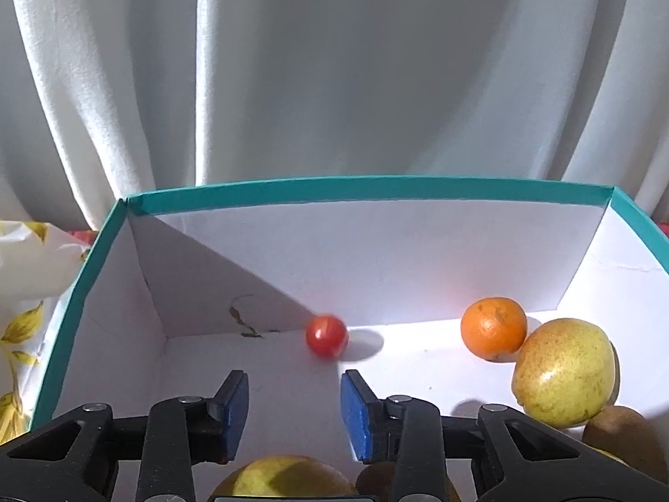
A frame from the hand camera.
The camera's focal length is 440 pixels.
Where in the image do you see a teal-rimmed box, and how far from the camera (in centimetres)? (366,187), 20.5cm
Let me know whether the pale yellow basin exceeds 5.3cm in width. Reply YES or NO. No pale yellow basin in view, so I can't say.
yellow pear visible? Reply YES or NO. YES.
Can I get the width of the small red cherry tomato? About 2.6cm, judging by the image.
